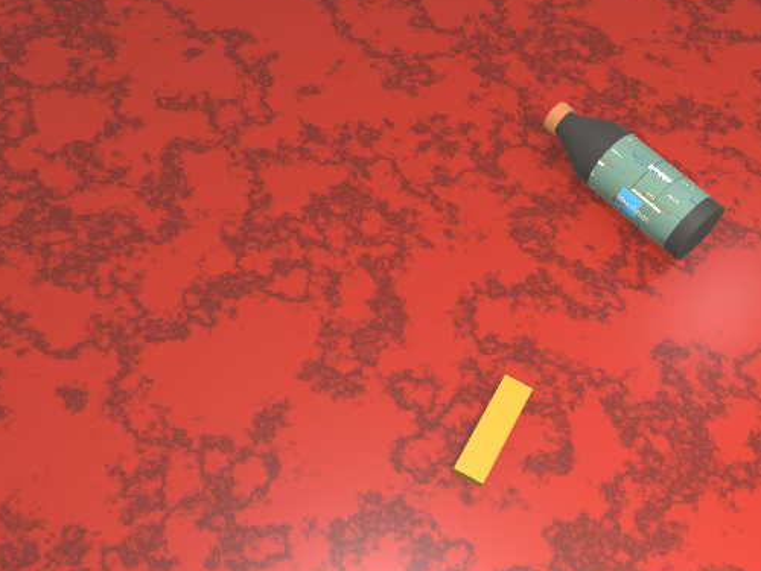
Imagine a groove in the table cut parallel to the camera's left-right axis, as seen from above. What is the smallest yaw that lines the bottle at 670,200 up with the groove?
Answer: roughly 48°
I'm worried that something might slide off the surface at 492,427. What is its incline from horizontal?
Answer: roughly 0°
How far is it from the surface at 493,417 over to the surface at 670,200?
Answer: roughly 26 centimeters
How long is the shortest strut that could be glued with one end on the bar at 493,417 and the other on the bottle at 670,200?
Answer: roughly 20 centimeters
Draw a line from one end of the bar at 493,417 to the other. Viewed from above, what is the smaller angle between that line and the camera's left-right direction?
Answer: roughly 62°
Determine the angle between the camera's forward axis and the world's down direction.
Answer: roughly 36°
